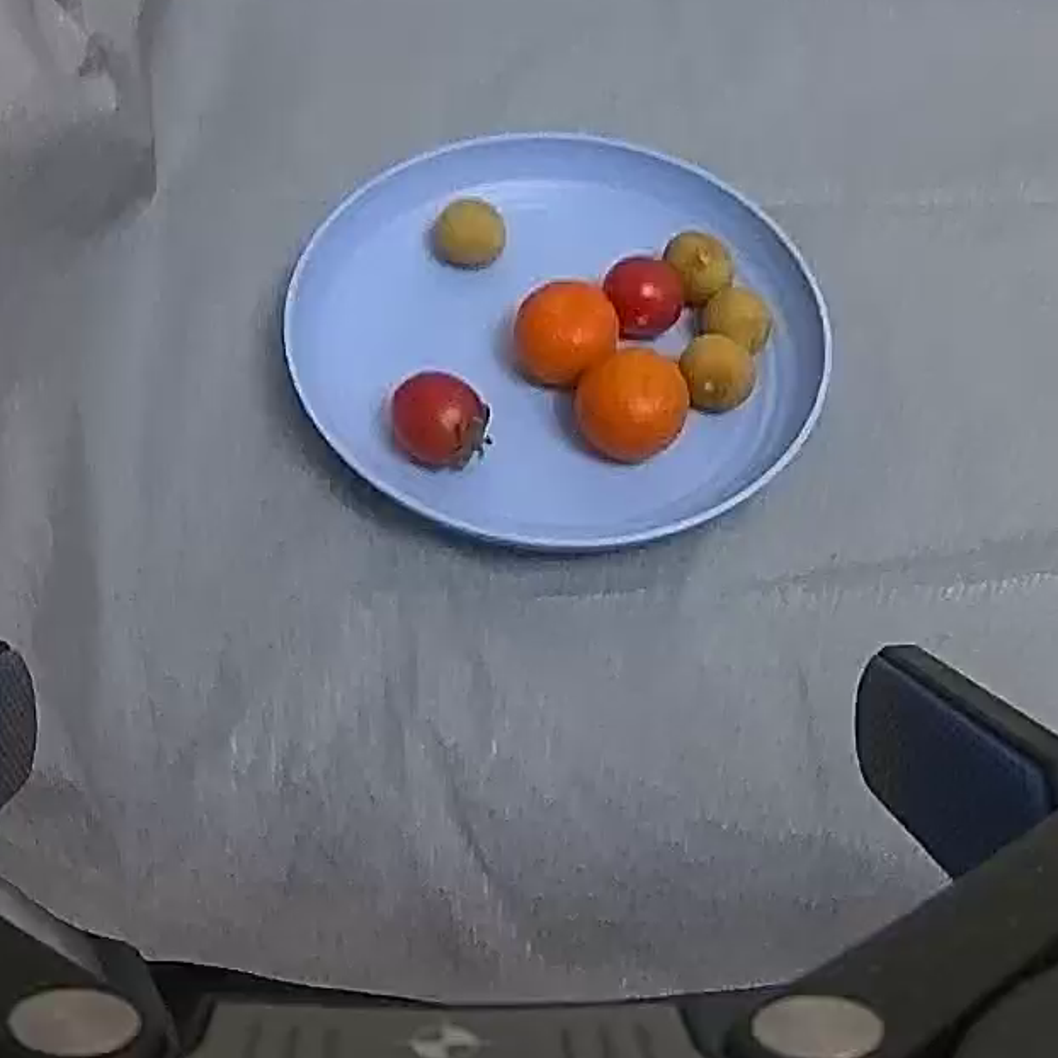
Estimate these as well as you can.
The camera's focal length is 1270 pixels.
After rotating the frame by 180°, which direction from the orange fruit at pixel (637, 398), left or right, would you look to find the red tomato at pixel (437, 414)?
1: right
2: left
1: right
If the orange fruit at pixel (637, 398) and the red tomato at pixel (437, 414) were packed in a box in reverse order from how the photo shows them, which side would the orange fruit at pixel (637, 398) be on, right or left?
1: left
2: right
1: left
